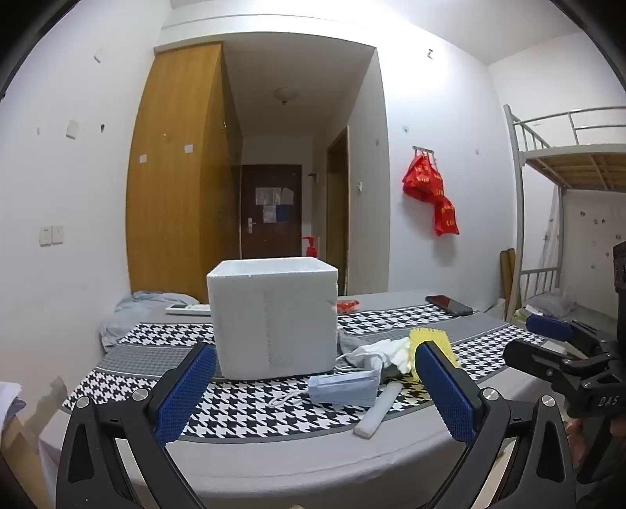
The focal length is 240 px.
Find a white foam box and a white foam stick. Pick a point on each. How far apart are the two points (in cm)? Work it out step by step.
White foam box: at (272, 308), depth: about 30.7 cm
White foam stick: at (366, 428), depth: about 21.6 cm
Difference across the image: about 16.3 cm
Depth difference = 30.7 - 21.6 = 9.1 cm
Total distance = sqrt(difference across the image^2 + depth difference^2) = sqrt(16.3^2 + 9.1^2) = 18.7 cm
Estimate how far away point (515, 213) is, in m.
1.795
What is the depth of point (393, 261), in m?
1.572
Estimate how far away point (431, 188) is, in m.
1.403
